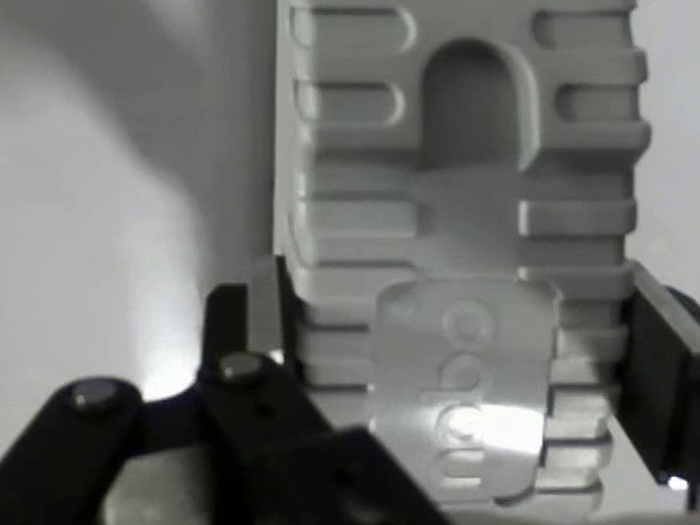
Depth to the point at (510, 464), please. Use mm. 158 millimeters
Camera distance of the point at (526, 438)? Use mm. 158 millimeters
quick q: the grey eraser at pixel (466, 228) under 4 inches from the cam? no
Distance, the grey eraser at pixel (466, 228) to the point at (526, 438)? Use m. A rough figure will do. 0.04 meters
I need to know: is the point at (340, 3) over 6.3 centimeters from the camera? yes
